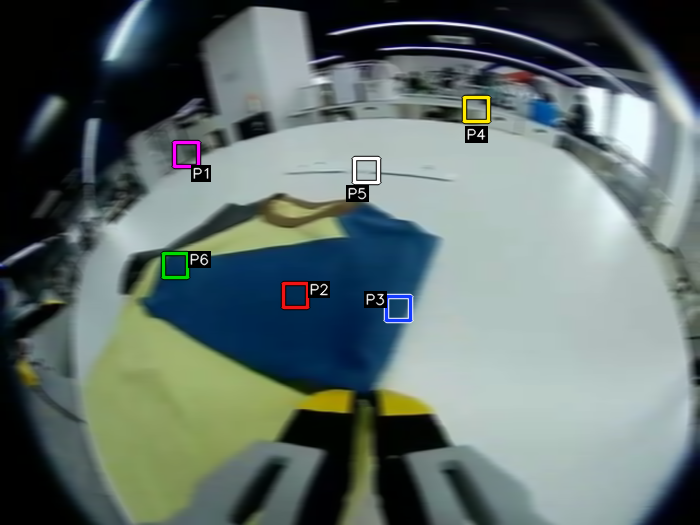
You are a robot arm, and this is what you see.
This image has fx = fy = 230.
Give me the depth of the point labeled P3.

154 millimetres

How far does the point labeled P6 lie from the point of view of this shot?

221 millimetres

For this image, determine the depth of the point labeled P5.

341 millimetres

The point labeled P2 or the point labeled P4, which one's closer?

the point labeled P2

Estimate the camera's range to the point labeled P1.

3836 millimetres

